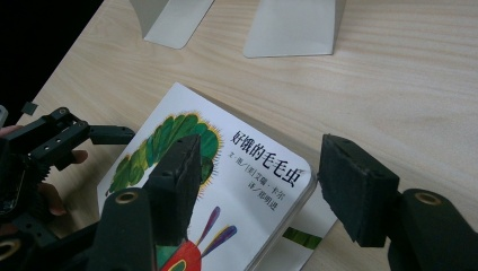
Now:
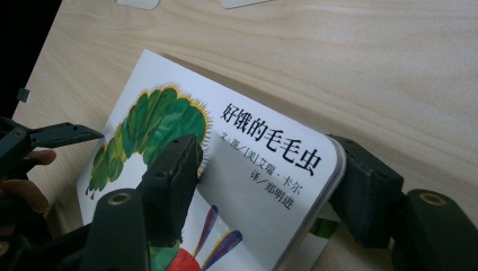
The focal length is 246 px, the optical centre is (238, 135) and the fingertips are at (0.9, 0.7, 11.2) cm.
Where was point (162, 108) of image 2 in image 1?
[184, 130]
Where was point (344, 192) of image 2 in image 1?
[340, 192]
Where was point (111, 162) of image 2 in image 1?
[133, 169]
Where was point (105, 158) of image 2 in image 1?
[128, 166]
